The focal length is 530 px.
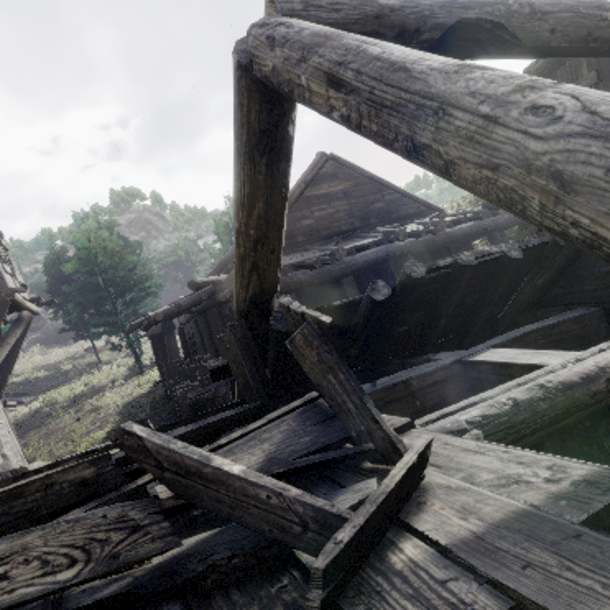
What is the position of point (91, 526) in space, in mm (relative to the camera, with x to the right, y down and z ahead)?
(-729, 781, 1933)

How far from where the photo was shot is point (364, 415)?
264cm

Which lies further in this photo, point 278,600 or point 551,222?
point 278,600

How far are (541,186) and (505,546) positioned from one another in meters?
1.14

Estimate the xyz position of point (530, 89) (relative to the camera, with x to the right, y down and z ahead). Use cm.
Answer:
(71, -67, 160)

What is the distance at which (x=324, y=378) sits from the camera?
2.77 m

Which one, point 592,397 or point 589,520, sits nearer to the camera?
point 589,520

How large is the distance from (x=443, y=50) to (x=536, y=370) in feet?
9.00

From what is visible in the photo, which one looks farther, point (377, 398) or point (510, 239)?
point (510, 239)

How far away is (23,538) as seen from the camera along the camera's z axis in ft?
6.04

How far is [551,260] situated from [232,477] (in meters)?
6.79

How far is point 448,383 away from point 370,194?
14.8m

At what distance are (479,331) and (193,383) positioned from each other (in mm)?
10949

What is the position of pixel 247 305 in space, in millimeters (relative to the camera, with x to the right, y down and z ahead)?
(-568, 13, 5801)

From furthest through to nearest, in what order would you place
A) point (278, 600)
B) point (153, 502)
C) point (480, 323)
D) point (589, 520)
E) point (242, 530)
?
1. point (480, 323)
2. point (242, 530)
3. point (153, 502)
4. point (278, 600)
5. point (589, 520)

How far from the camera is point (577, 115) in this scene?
55.6 inches

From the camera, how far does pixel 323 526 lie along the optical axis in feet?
5.92

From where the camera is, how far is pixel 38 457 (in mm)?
21733

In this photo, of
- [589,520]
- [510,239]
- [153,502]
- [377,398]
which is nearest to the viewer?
[589,520]

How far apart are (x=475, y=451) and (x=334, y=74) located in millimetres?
1974

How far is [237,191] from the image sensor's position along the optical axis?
471 centimetres

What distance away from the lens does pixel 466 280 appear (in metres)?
6.79

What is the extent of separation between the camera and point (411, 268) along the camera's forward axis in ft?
20.1
